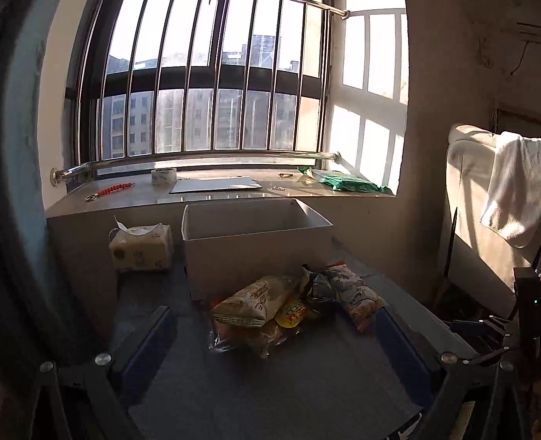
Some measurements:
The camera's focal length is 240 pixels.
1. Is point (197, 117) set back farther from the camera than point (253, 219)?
Yes
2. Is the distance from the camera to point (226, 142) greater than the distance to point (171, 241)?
Yes
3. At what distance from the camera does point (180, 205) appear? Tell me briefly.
The estimated depth of point (180, 205) from the camera is 57 cm.
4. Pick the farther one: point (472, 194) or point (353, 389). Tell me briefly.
Between point (472, 194) and point (353, 389), the more distant from the lens is point (472, 194).
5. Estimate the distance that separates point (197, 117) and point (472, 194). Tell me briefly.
In the real scene, point (197, 117) and point (472, 194) are separated by 108 cm, point to point.
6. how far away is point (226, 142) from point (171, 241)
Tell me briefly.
As the crow flies, point (171, 241) to point (226, 142) is 61 cm.
